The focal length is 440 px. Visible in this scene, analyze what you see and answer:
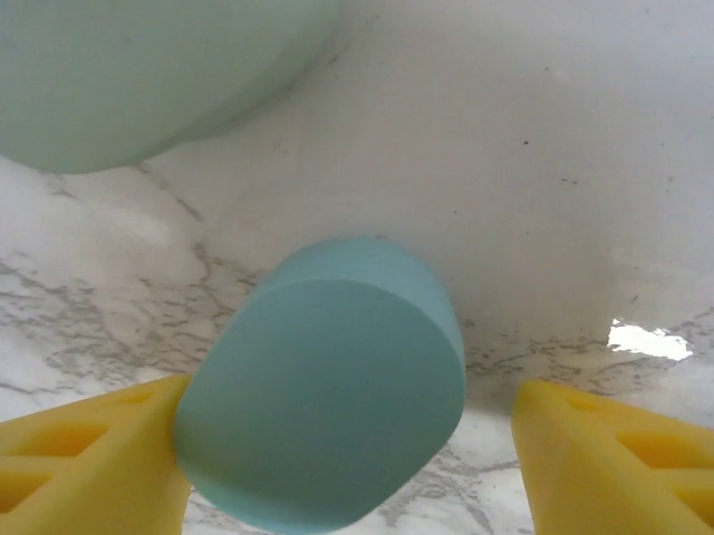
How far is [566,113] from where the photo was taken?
0.070 metres

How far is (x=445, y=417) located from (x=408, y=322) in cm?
1.6

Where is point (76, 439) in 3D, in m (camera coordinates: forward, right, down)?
(0.064, -0.041, 0.026)

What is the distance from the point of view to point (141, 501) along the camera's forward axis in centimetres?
6.4

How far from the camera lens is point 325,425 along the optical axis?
0.064 m

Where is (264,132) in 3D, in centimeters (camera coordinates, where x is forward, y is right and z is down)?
(7.7, -1.6, -2.4)

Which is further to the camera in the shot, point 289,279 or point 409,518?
point 409,518

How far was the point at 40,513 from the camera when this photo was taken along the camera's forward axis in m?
0.047

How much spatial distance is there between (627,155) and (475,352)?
0.045 metres

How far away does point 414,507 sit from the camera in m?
0.109

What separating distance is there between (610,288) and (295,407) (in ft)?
0.200

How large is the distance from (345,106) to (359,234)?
0.023 m

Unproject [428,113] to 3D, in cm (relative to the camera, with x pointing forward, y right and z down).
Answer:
(7.2, 1.2, -2.6)

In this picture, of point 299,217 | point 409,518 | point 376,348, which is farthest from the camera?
point 409,518

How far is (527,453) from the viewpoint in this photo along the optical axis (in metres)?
0.082

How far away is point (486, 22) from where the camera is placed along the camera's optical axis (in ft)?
0.217

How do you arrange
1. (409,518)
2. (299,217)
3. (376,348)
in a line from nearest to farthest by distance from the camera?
1. (376,348)
2. (299,217)
3. (409,518)

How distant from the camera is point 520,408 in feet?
0.282

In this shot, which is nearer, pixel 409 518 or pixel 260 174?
pixel 260 174

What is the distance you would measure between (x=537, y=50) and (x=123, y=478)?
0.285 ft

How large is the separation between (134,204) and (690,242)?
10.3 centimetres

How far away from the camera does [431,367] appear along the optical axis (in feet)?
0.202
